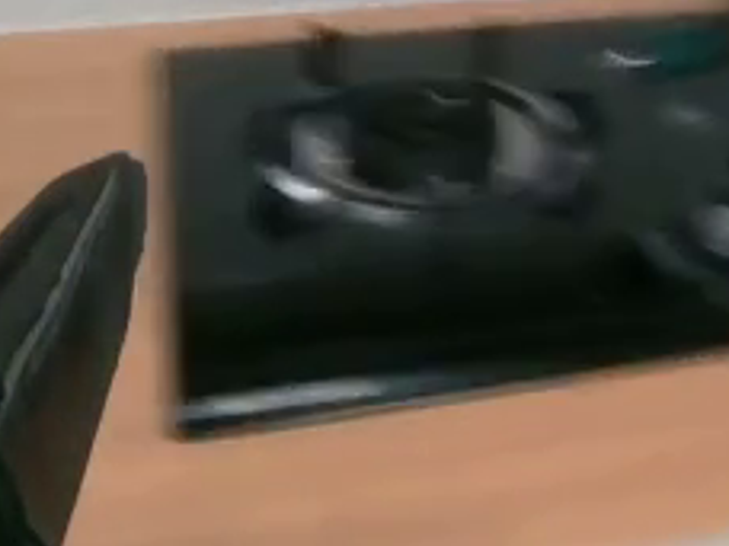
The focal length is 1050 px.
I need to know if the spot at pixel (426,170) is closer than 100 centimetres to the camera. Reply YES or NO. YES
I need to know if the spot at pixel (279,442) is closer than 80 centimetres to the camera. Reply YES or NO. YES
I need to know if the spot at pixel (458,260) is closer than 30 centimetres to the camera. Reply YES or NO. NO
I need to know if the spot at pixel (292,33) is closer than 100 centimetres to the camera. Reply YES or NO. YES
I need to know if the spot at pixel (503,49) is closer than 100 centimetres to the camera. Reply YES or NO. YES
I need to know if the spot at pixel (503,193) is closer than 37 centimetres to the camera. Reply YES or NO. NO
